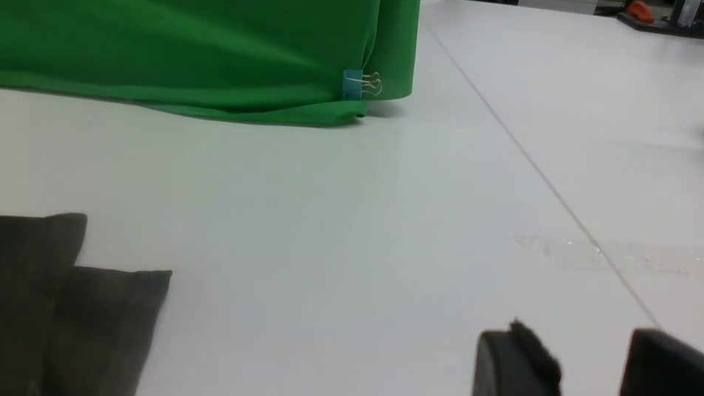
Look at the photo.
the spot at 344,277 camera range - 427 mm
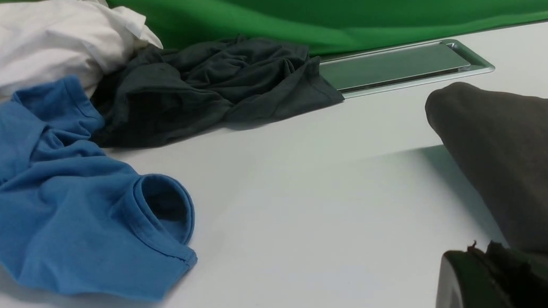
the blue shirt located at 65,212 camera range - 353 mm
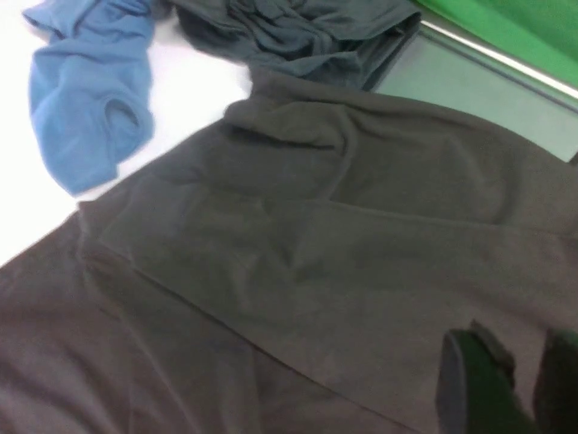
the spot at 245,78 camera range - 547 mm
